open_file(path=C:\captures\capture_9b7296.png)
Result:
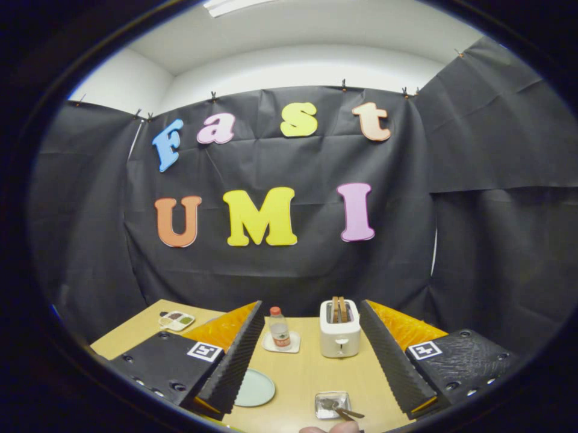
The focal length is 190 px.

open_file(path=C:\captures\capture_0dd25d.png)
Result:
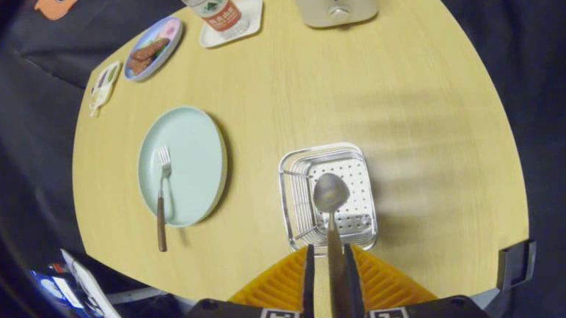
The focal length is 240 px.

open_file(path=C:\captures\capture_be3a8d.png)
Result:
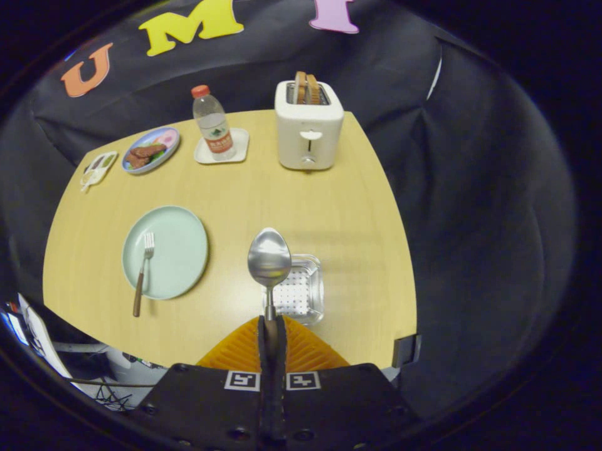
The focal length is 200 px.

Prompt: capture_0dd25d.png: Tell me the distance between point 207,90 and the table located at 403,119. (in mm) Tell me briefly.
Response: I'd say 324mm.

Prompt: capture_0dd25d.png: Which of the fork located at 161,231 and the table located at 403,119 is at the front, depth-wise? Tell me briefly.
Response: Closer: the table

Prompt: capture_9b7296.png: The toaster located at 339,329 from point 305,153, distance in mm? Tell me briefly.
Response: I get 856mm.

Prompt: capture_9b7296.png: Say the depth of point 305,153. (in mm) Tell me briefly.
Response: I'd estimate 903mm.

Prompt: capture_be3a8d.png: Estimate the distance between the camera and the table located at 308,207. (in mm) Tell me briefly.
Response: Somewhere near 404mm.

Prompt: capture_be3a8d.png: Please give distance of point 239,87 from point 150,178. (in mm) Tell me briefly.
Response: The distance is about 469mm.

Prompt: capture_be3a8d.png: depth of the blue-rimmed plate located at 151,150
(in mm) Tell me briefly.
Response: Somewhere near 420mm.

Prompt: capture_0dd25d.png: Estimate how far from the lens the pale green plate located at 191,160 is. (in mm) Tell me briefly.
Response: It's about 363mm away.

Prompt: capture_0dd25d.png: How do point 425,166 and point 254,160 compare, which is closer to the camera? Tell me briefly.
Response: Point 425,166 is the nearer one.

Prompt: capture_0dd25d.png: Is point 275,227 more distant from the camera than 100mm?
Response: yes

